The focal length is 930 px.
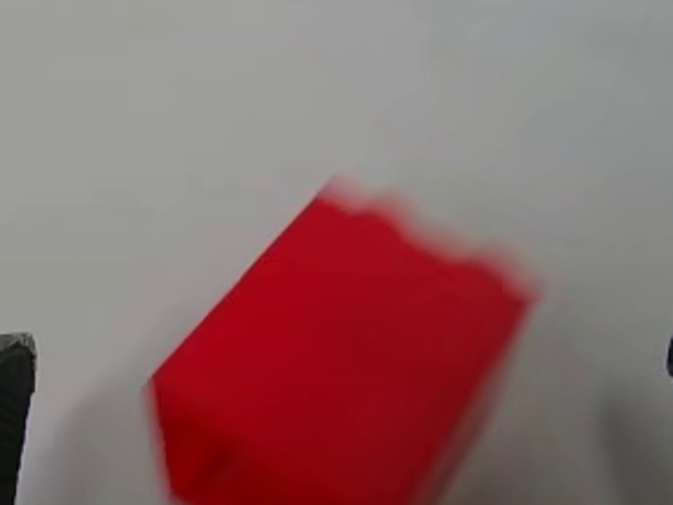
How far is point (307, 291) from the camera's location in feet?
0.345

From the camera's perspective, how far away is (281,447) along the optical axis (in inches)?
3.62

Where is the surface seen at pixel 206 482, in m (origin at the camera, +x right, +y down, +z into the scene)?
(-0.015, 0.026, 0.104)

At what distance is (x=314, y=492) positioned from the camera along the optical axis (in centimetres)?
9.1

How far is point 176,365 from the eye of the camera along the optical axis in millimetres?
97

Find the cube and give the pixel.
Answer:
[337,396]

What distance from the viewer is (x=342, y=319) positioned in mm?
103

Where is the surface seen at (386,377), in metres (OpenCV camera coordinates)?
(0.005, 0.013, 0.098)

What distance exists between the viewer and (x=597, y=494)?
116mm

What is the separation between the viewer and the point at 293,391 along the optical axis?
9.6 centimetres

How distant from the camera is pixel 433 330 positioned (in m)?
0.103
